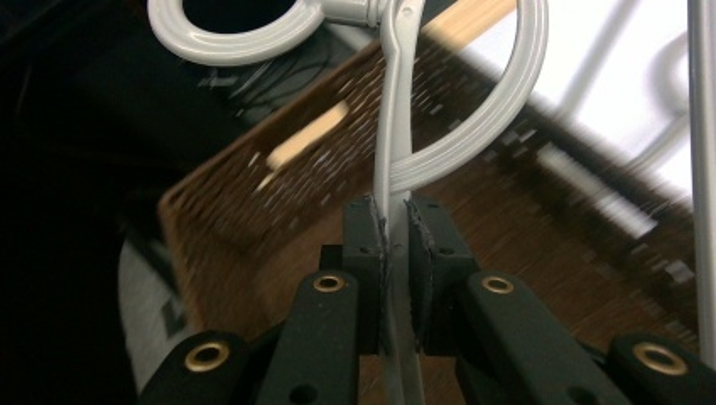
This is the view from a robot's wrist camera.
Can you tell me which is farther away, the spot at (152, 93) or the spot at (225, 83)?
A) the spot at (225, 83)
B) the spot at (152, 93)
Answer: A) the spot at (225, 83)
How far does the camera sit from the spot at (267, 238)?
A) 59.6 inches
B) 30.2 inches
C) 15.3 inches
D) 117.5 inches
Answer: C) 15.3 inches
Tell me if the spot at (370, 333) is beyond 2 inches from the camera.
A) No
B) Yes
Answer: B) Yes
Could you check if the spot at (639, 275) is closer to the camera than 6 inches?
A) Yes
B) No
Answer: B) No
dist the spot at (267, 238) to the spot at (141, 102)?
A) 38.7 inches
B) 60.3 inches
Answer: A) 38.7 inches
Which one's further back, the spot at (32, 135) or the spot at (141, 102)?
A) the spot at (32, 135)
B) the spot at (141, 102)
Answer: B) the spot at (141, 102)
